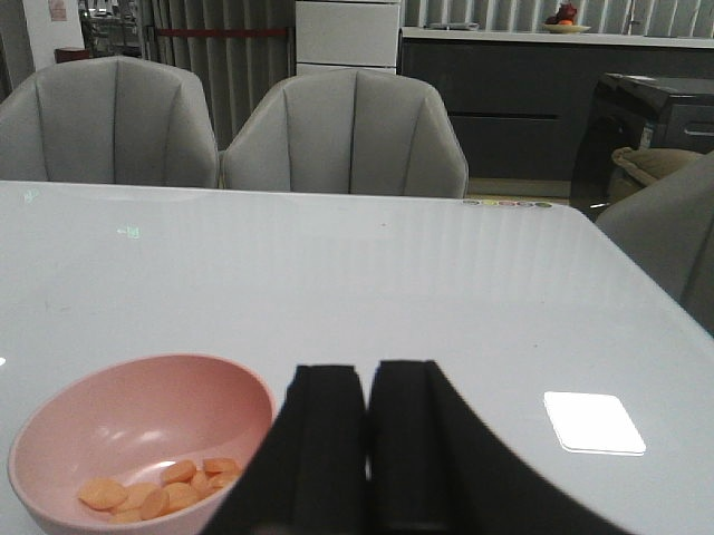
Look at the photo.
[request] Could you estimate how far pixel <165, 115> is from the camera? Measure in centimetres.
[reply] That's 112.1 cm.
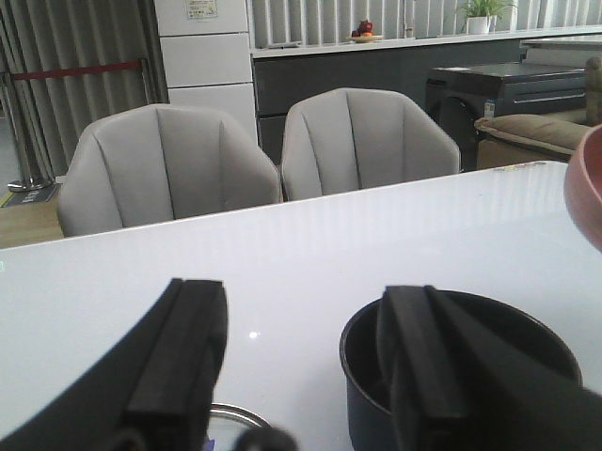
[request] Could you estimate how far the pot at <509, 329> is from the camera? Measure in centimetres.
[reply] That's 39.4 cm.
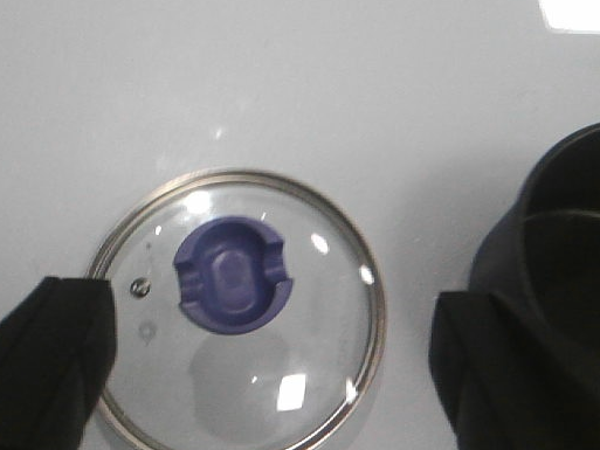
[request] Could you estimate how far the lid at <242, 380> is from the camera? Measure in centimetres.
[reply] That's 31.5 cm.
